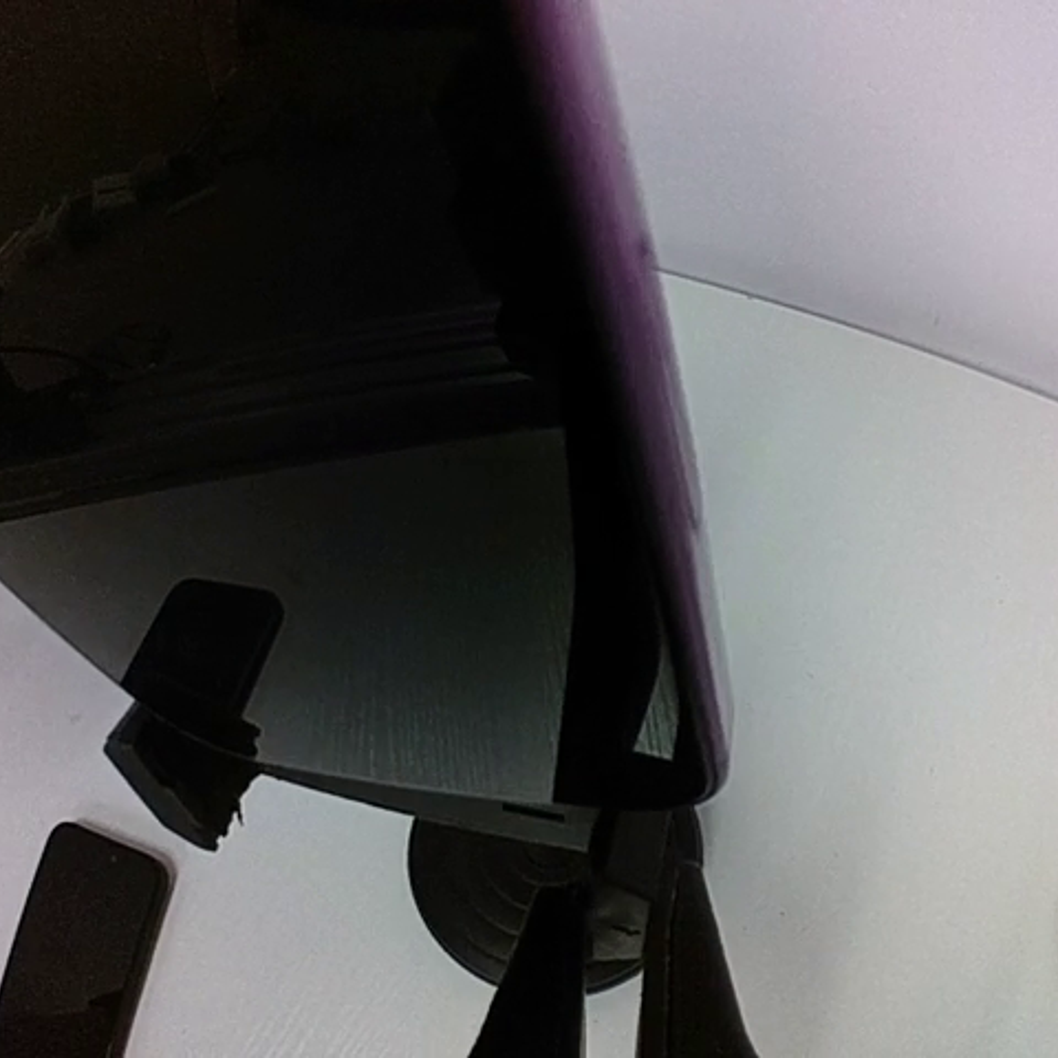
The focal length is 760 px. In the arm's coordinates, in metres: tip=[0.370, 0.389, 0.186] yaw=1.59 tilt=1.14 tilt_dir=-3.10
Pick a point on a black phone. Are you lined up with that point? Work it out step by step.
Black phone: at (98, 898)
Spot straight below the gripper: (611, 1001)
Gap right in the picture ≈ -0.222 m
Gap up in the picture ≈ 0.021 m
Picture right, in the arm's axes = (cos(yaw), sin(yaw)) = (cos(1.59), sin(1.59)) = (-0.019, 1.000)
Picture up, in the arm's axes = (-sin(yaw), cos(yaw)) = (-1.000, -0.019)
Move = gap right × picture right + gap up × picture up = -0.222 × (-0.019, 1.000) + 0.021 × (-1.000, -0.019) = (-0.017, -0.222) m
New position = tip + move = (0.370, 0.389) + (-0.017, -0.222) = (0.353, 0.167) m
Length of the move = √((-0.017)² + (-0.222)²) = 0.223 m
Lined up (within 0.02 m)? 0.223 ≥ 0.02, so no
